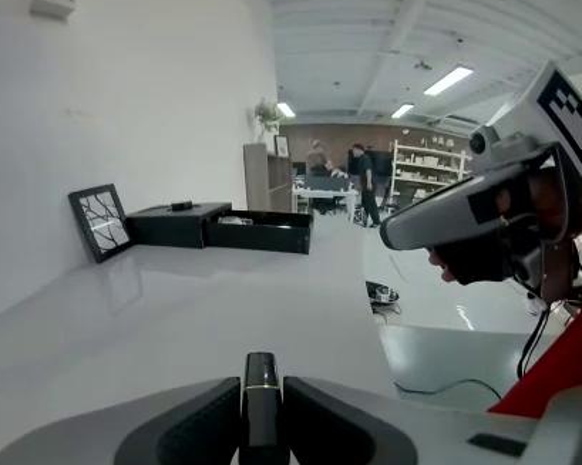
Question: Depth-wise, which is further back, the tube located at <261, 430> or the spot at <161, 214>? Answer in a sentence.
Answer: The more distant is the spot at <161, 214>.

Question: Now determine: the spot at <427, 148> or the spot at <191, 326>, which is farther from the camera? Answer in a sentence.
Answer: The spot at <427, 148> is further.

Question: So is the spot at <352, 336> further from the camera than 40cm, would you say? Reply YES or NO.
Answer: NO.

